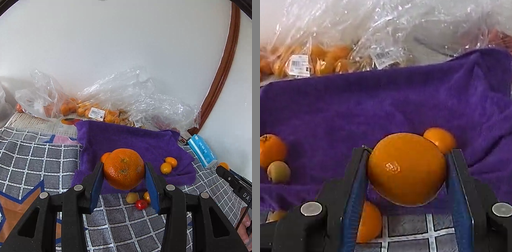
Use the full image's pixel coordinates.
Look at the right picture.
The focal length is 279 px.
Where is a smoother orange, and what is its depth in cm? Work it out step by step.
Position in the image: (407, 169)
Endpoints: (373, 149), (440, 188)
Size in the image = √((440 - 373)² + (188 - 149)²) = 78 px
Actual size ≈ 3.1 cm
Depth = focal length · actual size / size in the image = 279 · 3.1 / 78 = 11.1 cm
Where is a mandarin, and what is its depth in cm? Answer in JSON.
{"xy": [270, 150], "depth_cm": 28.6}
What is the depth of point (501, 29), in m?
0.449
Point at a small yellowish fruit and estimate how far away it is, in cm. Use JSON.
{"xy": [279, 172], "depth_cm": 27.0}
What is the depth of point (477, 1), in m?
0.360
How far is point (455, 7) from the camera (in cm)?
37.2
